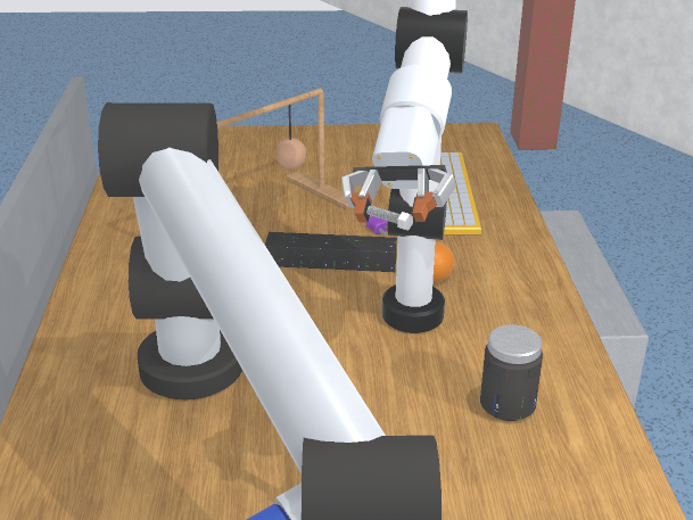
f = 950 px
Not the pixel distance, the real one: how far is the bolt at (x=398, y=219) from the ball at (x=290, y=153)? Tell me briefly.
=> 0.7 metres
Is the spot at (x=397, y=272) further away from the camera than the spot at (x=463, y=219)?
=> No.
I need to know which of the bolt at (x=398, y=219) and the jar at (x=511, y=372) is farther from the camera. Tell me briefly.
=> Looks like the jar.
